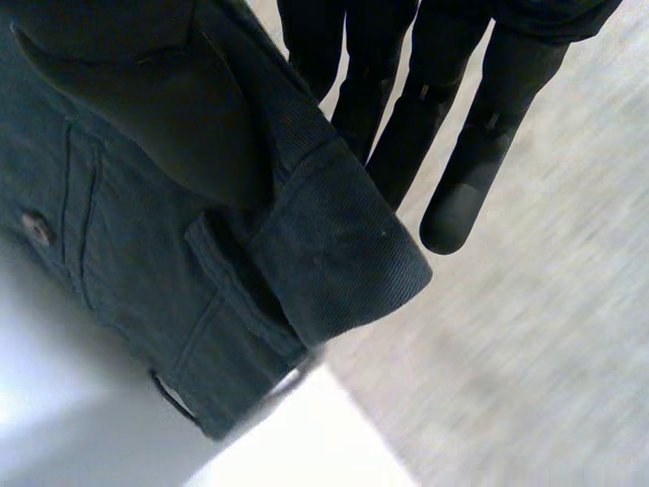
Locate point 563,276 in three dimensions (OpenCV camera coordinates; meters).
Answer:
(0.296, 0.044, 0.484)

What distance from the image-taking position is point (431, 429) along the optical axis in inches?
20.44

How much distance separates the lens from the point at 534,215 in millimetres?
497

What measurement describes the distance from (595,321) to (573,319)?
0.93 inches

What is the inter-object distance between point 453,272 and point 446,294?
0.100ft

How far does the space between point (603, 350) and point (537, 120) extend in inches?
11.45

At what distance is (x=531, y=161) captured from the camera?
19.76 inches

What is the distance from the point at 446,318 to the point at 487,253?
99mm

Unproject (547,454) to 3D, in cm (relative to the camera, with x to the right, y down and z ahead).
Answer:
(27.4, 25.9, 48.0)

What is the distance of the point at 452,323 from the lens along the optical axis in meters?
0.518

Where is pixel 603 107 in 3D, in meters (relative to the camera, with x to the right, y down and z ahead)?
(0.345, -0.162, 0.482)

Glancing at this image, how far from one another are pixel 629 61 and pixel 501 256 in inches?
10.90

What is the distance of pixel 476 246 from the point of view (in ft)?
1.690

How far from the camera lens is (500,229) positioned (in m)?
0.508

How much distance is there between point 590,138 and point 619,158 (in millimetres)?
40

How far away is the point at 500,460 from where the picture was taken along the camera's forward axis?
0.494 metres

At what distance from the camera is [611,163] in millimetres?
477

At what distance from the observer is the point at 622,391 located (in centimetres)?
46.1
